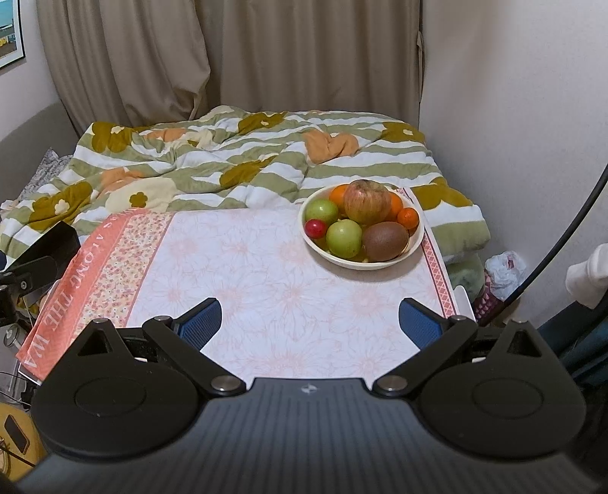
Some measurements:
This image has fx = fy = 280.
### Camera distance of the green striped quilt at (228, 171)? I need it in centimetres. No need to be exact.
About 93 centimetres from the camera.

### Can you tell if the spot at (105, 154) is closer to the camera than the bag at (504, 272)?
Nope.

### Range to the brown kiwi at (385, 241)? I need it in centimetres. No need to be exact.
About 37 centimetres from the camera.

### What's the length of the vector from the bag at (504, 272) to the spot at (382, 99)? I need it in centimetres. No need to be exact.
About 117 centimetres apart.

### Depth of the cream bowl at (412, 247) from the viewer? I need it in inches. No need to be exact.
Estimated at 15 inches.

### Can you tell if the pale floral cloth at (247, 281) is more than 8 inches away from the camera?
Yep.

